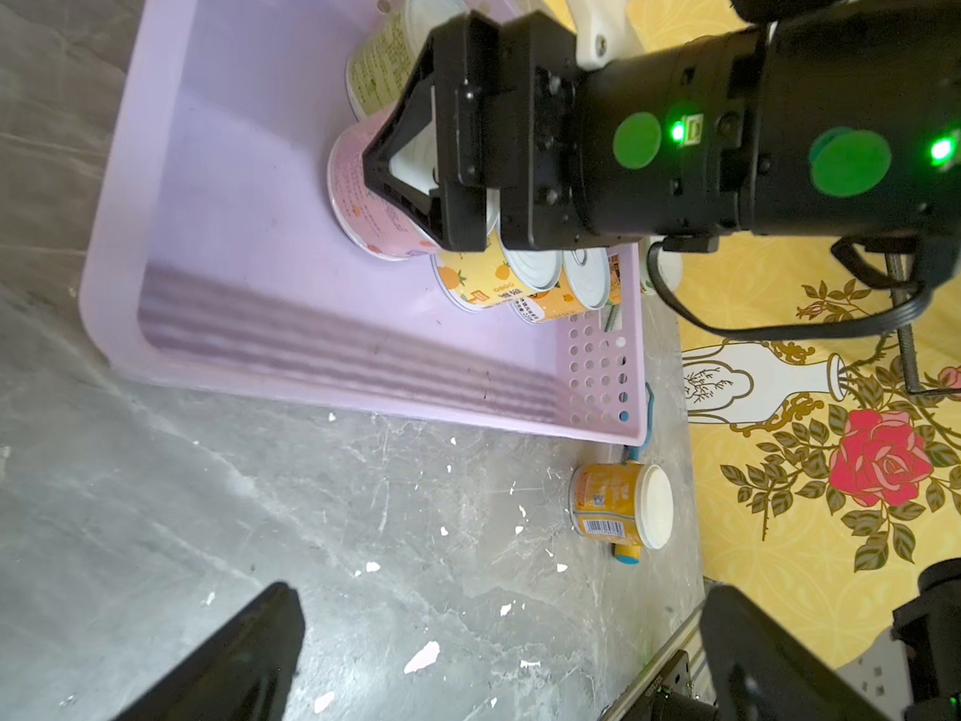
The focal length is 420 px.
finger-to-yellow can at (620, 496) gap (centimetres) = 29.6
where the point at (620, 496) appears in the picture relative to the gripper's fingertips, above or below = above
